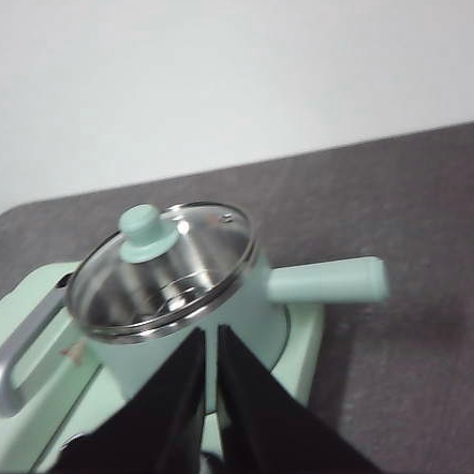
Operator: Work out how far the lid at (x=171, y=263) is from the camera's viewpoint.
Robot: 36.8cm
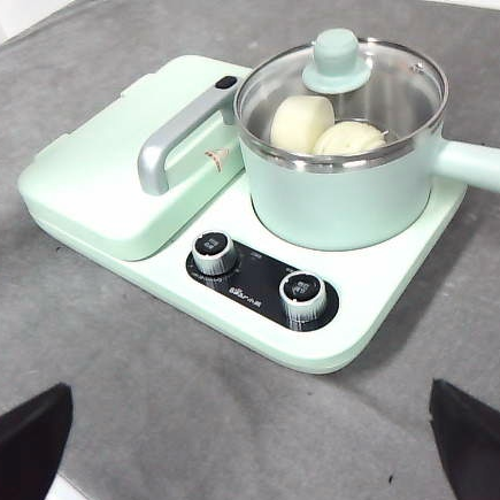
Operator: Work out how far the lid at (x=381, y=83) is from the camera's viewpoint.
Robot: 40.3cm
